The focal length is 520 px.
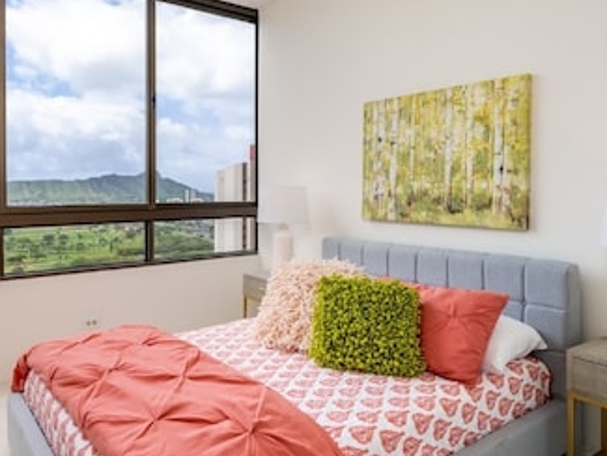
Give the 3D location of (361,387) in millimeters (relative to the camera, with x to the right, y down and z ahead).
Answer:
(214, 627, 2147)

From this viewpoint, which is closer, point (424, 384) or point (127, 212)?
point (424, 384)

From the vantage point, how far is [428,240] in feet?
10.7

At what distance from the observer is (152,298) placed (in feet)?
12.9

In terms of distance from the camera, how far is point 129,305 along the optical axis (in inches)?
150

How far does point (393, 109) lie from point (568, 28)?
1.03 m

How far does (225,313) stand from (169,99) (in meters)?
1.83

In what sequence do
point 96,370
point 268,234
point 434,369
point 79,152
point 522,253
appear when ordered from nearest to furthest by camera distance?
point 96,370
point 434,369
point 522,253
point 79,152
point 268,234

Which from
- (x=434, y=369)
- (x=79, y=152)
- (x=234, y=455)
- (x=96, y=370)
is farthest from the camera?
(x=79, y=152)

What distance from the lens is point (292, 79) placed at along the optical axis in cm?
417

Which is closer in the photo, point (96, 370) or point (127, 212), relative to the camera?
point (96, 370)

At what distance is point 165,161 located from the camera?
4.02 meters

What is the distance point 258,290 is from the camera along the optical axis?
154 inches

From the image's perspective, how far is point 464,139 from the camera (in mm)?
3005

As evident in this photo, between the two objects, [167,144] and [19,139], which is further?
[167,144]

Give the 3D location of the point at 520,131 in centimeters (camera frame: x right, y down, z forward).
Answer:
(109, -50, 279)

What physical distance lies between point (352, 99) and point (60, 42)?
82.5 inches

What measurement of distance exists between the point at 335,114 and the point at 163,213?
153cm

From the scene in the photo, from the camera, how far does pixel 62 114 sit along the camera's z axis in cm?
346

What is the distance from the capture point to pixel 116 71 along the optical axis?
369cm

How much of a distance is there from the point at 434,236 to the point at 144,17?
265 centimetres

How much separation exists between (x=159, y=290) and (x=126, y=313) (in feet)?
1.03

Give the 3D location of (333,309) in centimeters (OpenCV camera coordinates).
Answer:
(12, 37, 244)
